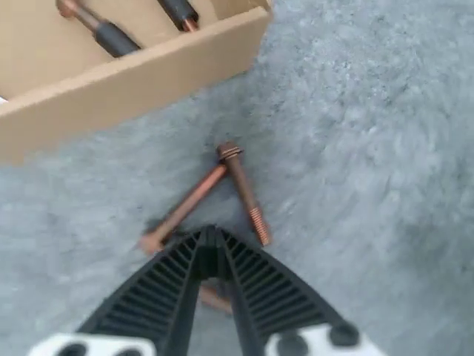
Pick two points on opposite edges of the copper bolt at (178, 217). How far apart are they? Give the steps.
Actual size ≈ 7.3 cm
Endpoints: (144, 250), (225, 172)
Size in pixels = √((225 - 144)² + (250 - 172)²) = 112 px
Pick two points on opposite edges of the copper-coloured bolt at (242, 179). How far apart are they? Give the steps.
Actual size ≈ 7.3 cm
Endpoints: (225, 143), (271, 237)
Size in pixels = √((271 - 225)² + (237 - 143)²) = 105 px
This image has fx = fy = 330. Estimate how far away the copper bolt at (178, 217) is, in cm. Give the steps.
Depth = focal length · actual size / size in pixels = 330 · 7.3 / 112 = 21.5 cm
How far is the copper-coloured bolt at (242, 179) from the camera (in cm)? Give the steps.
Depth = focal length · actual size / size in pixels = 330 · 7.3 / 105 = 22.9 cm
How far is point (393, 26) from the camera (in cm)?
27.6
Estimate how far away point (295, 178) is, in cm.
24.3
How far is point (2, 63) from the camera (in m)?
0.23
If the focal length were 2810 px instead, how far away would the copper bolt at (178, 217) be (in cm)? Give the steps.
Depth = focal length · actual size / size in pixels = 2810 · 7.3 / 112 = 183.2 cm
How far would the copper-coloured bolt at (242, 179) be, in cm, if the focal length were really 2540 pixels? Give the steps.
Depth = focal length · actual size / size in pixels = 2540 · 7.3 / 105 = 176.6 cm
